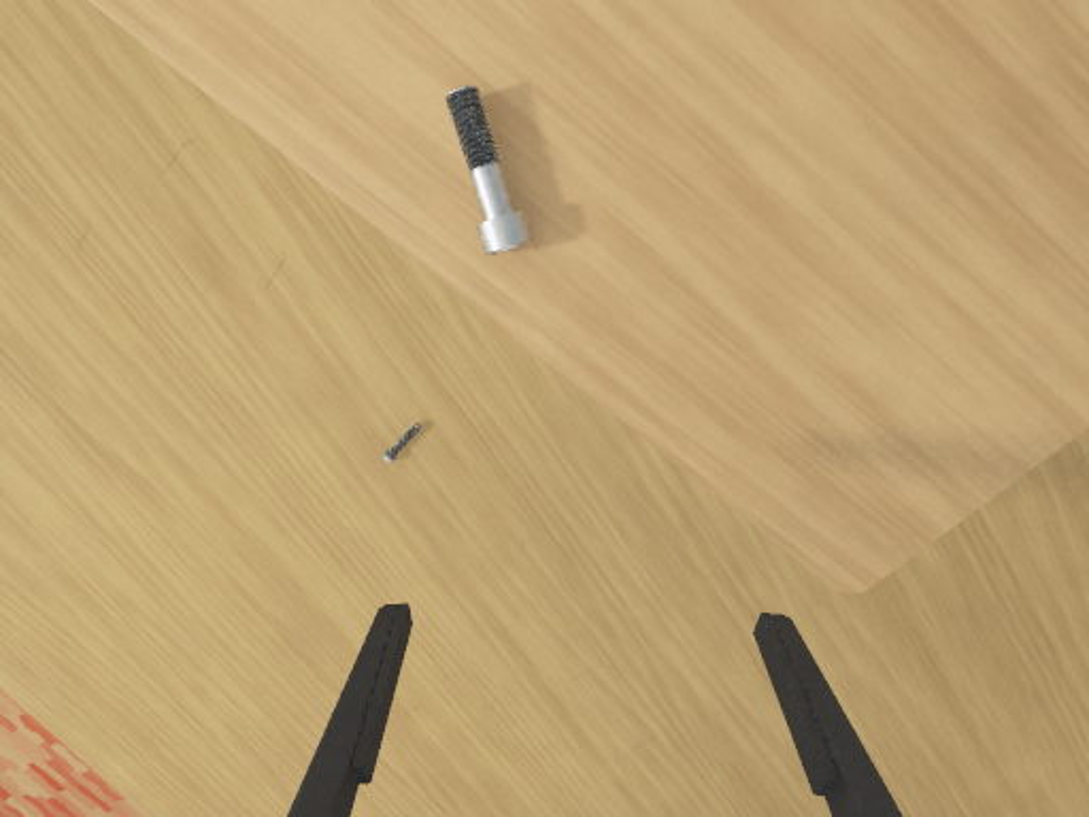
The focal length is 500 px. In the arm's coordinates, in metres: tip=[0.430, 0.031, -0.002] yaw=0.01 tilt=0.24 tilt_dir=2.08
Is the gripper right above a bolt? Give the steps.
Bolt: pixel (400, 443)
Spot straight below the gripper: (594, 465)
Offset right in the image ≈ -0.070 m
Offset up in the image ≈ 0.005 m
Image right, in the arm's axes = (cos(yaw), sin(yaw)) = (cos(0.01), sin(0.01)) = (1.000, 0.010)
Image up, in the arm's axes = (-sin(yaw), cos(yaw)) = (-0.010, 1.000)
Move = offset right × image right + offset up × image up = -0.070 × (1.000, 0.010) + 0.005 × (-0.010, 1.000) = (-0.070, 0.004) m
Goal = tip + move = (0.430, 0.031) + (-0.070, 0.004) = (0.360, 0.035) m
Distance to move = √((-0.070)² + 0.004²) = 0.070 m
Lined up (within 0.02 m)? 0.070 ≥ 0.02, so no
